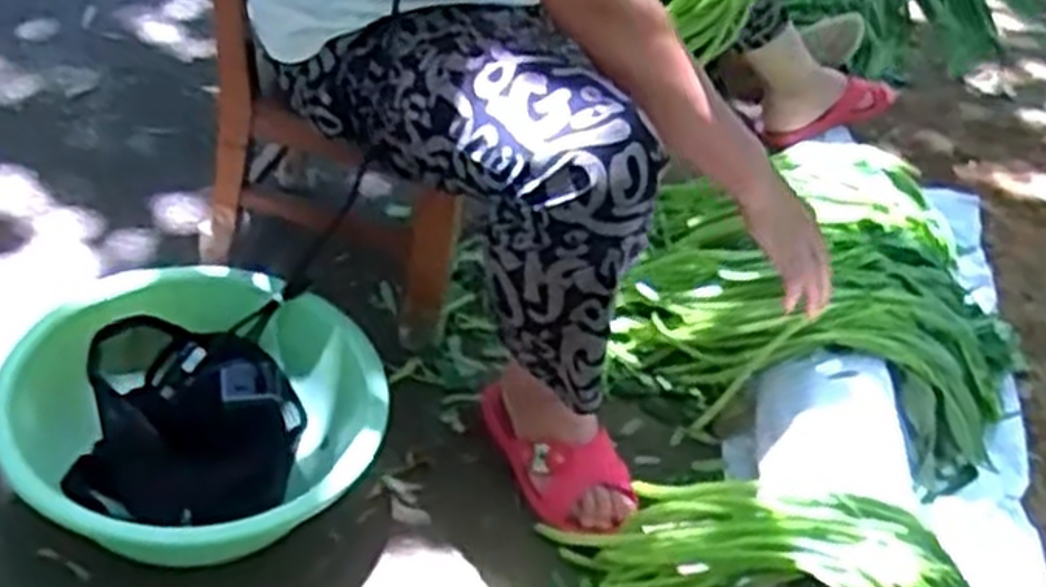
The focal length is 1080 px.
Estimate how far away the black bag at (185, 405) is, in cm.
104.3
